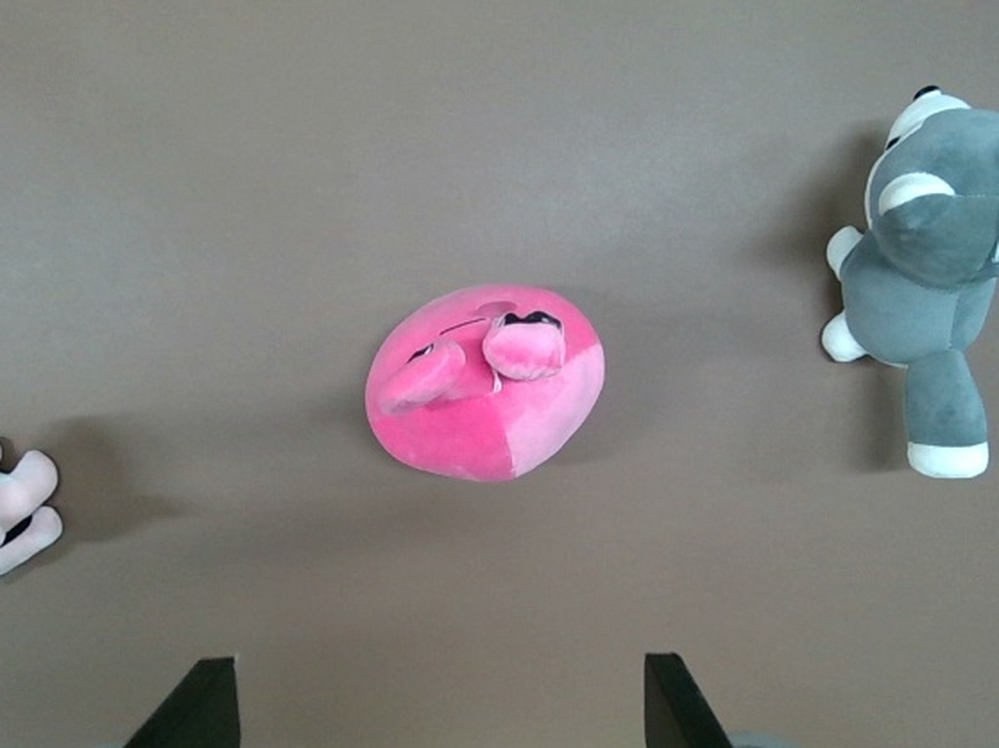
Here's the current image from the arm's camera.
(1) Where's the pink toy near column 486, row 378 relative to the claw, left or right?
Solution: I'd say right.
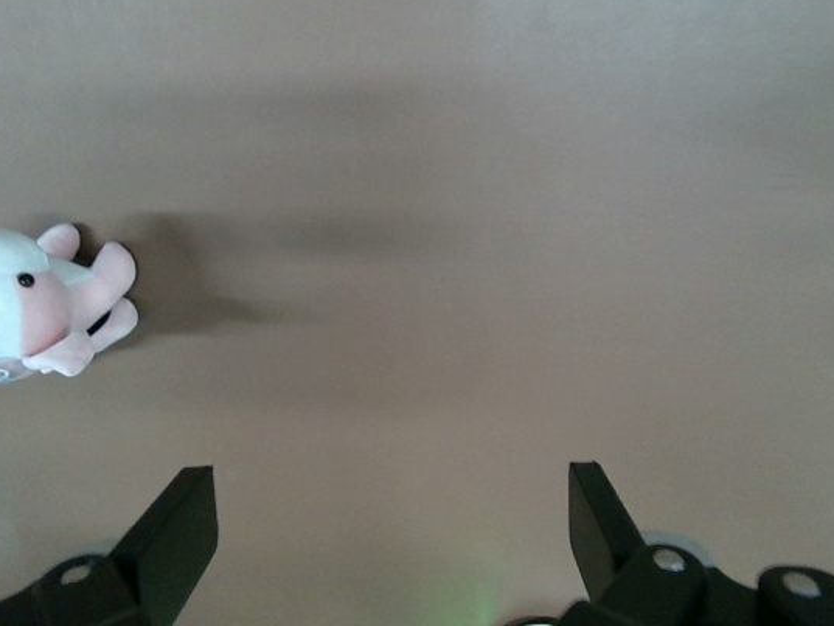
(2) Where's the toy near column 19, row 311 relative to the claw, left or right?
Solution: I'd say left.
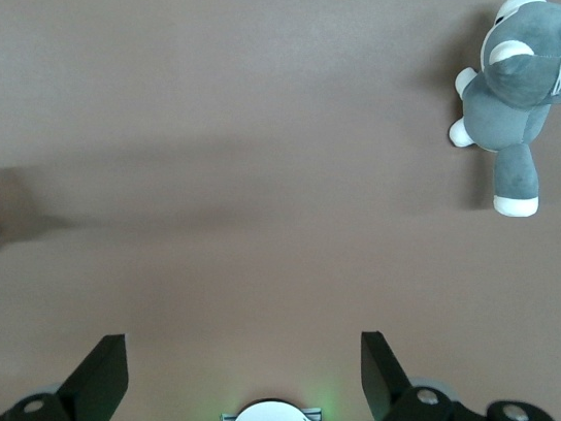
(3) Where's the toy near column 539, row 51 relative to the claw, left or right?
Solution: I'd say right.
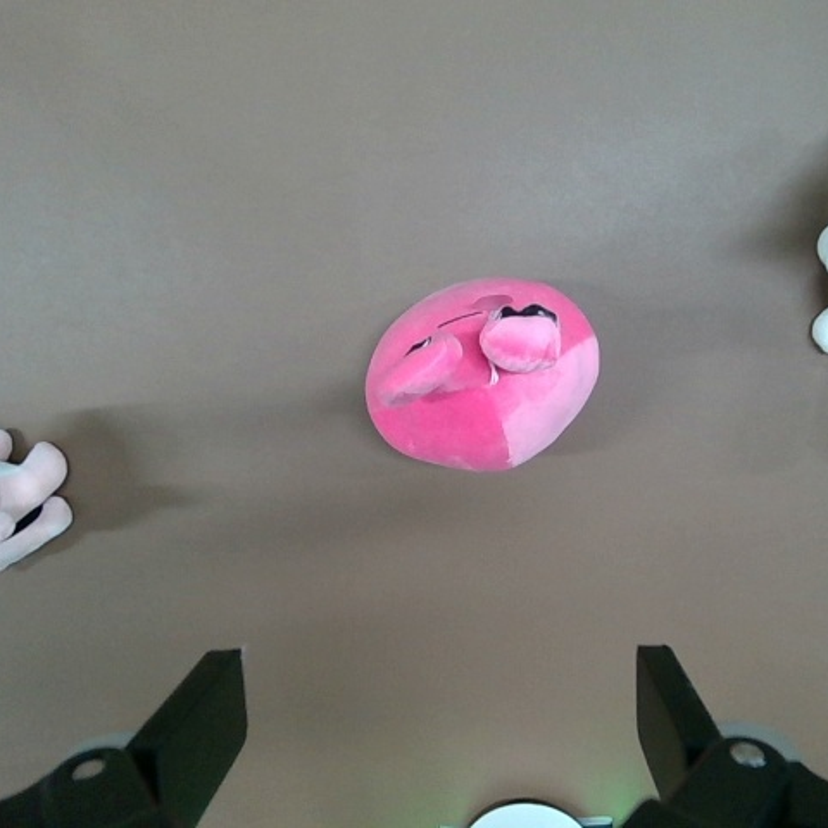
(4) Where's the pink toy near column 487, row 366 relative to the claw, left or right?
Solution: I'd say right.
